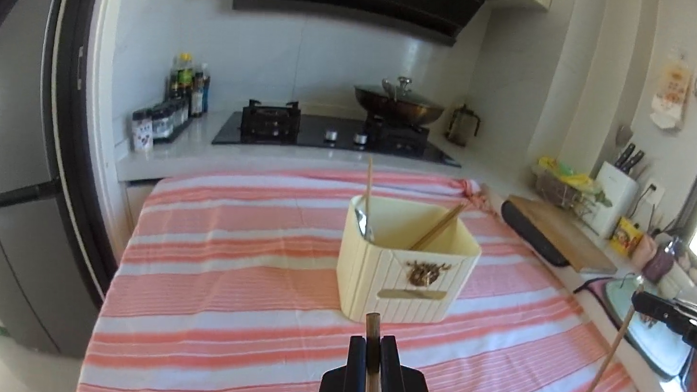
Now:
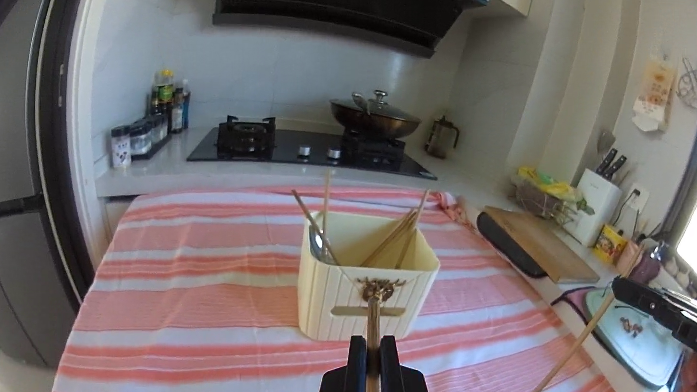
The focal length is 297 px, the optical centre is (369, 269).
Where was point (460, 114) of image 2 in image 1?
[480, 103]
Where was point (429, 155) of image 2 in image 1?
[450, 143]
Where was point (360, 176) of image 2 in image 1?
[387, 162]
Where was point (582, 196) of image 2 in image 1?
[600, 189]
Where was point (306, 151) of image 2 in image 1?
[333, 136]
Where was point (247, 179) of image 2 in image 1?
[276, 163]
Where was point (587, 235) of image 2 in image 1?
[604, 226]
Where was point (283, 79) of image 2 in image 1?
[305, 64]
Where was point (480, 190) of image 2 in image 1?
[501, 178]
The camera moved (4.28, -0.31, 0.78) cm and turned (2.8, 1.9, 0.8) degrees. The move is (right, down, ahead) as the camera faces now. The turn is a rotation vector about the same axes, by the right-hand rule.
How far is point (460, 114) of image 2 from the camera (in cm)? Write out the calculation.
In image 1: (480, 103)
Lens distortion: too large to triangulate
Depth ≈ 112.5 cm
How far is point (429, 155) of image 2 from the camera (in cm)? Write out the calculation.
In image 1: (450, 143)
Lens distortion: too large to triangulate
Depth ≈ 121.7 cm
